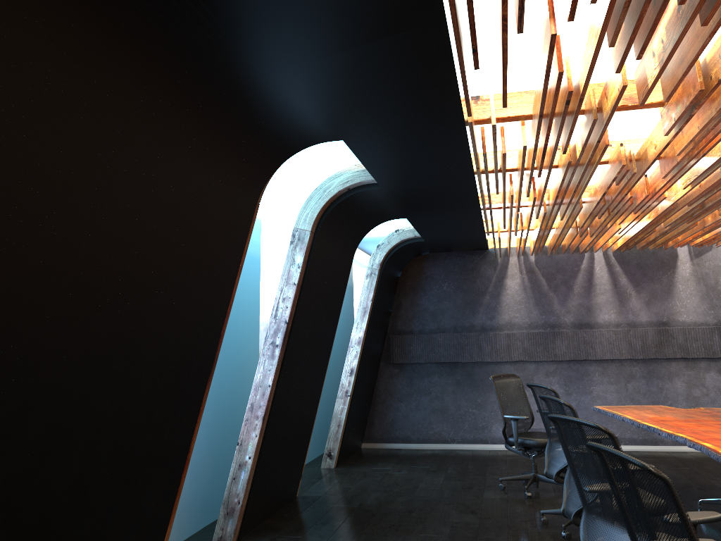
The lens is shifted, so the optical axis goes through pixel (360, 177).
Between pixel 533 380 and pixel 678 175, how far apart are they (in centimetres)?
537

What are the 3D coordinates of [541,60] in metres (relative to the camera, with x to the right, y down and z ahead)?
(0.95, -0.62, 3.26)

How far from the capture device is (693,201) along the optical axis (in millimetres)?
6242

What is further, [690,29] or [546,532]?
[546,532]

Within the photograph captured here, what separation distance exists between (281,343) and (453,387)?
513cm

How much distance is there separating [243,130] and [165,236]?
812 mm

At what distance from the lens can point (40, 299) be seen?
258 centimetres

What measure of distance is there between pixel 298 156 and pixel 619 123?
320cm

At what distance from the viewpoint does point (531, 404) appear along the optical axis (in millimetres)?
9505

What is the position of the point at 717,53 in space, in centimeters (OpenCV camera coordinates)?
(187, -65, 323)

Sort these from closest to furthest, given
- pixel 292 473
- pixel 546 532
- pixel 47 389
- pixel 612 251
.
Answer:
pixel 47 389 < pixel 546 532 < pixel 292 473 < pixel 612 251

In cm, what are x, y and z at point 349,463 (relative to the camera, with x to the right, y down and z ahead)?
(-15, 400, 864)

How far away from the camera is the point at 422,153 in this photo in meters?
4.80

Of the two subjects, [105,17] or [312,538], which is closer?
[105,17]

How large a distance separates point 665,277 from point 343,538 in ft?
21.7

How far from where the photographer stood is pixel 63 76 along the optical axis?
2.48 metres

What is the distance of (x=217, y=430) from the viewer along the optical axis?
243 inches

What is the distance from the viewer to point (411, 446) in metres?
9.72

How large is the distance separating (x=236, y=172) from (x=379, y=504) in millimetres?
4308

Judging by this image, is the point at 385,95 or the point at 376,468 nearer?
the point at 385,95

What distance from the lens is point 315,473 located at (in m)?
8.01

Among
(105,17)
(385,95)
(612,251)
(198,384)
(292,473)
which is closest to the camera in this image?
(105,17)

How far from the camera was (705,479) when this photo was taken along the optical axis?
714cm
